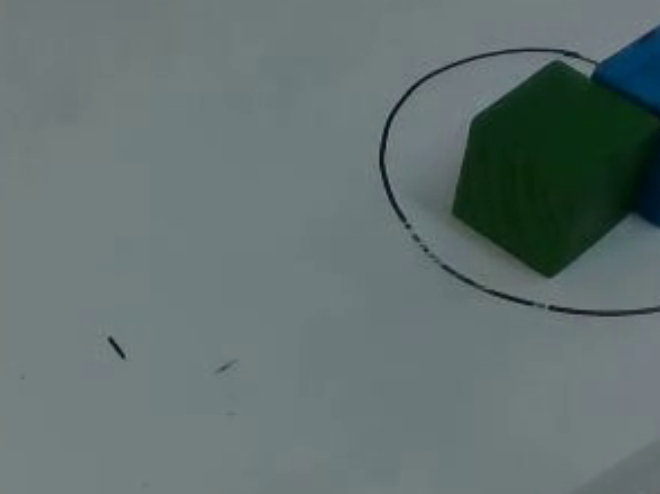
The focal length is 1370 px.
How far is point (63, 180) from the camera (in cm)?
55.6
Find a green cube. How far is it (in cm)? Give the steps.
Pixel: (562, 151)
Edge pixels: (505, 247), (597, 85)
Apparent span = √((597 - 505)² + (247 - 85)²) = 186 px
Real span ≈ 6.6 cm
Distance = focal length × real span / apparent span = 1370 × 6.6 / 186 = 48.6 cm
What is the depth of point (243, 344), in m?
0.498
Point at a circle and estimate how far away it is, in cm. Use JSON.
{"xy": [643, 270], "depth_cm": 51.8}
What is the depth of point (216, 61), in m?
0.603
